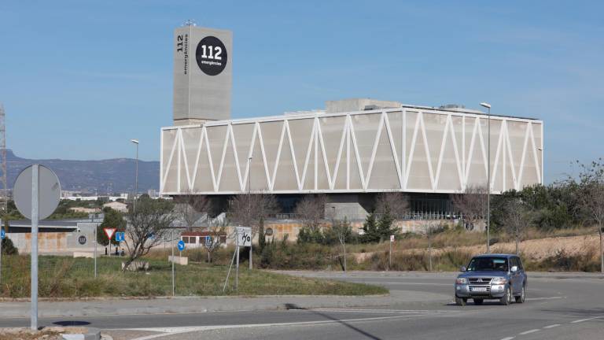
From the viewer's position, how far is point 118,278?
1270 inches

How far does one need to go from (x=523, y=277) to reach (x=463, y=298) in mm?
2949

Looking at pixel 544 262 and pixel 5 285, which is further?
pixel 544 262

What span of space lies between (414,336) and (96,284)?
14.2 metres

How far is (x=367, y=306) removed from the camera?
2984cm

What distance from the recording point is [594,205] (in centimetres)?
5750

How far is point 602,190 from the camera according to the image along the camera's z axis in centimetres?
5706

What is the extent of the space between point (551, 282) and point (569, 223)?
24686 mm

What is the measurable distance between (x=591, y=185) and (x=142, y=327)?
48.2 metres

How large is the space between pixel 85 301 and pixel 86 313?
150 inches

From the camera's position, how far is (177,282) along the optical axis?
38.1 m

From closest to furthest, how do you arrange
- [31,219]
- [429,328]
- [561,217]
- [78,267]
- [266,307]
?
[31,219] < [429,328] < [266,307] < [78,267] < [561,217]

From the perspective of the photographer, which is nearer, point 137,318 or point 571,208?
point 137,318

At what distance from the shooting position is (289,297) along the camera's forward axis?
104 ft

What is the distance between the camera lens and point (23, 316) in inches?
855

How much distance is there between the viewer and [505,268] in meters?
29.9

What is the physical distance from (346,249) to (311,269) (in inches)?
259

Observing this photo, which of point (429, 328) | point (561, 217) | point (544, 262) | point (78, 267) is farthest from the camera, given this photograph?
point (561, 217)

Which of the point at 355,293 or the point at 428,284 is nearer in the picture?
the point at 355,293

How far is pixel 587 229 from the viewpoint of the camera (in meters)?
66.2

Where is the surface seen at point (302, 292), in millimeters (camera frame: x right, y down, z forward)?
(15, 4718, 34750)

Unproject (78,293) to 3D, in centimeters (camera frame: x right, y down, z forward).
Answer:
(-694, 384, 2795)

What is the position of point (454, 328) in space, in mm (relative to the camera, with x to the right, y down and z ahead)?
(3374, 3513, 19969)
